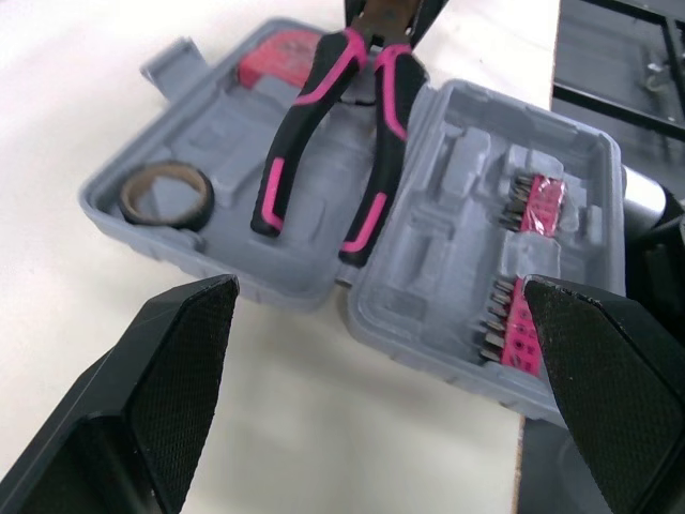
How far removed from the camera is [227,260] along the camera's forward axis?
18.4 cm

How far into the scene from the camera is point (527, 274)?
0.637 ft

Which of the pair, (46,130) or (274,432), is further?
(46,130)

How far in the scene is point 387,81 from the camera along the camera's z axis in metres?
0.175

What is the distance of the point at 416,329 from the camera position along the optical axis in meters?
0.167

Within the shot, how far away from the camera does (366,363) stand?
0.569 feet

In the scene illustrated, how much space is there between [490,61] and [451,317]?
24.6 centimetres

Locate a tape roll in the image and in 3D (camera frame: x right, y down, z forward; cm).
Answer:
(166, 194), at (-8.3, -3.0, 19.8)

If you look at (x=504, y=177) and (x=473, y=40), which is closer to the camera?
(x=504, y=177)

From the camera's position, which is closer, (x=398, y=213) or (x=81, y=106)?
(x=398, y=213)

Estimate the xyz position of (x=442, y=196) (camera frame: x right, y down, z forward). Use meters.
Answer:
(0.053, -0.032, 0.221)

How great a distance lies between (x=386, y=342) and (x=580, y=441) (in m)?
0.088

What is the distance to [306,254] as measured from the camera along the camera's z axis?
192 mm

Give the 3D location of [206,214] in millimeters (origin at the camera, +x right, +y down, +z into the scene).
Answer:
(-63, -20, 193)

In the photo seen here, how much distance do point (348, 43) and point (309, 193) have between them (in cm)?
7.2

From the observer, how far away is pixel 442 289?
194 millimetres

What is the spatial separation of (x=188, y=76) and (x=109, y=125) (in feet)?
0.169

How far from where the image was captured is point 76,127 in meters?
0.226
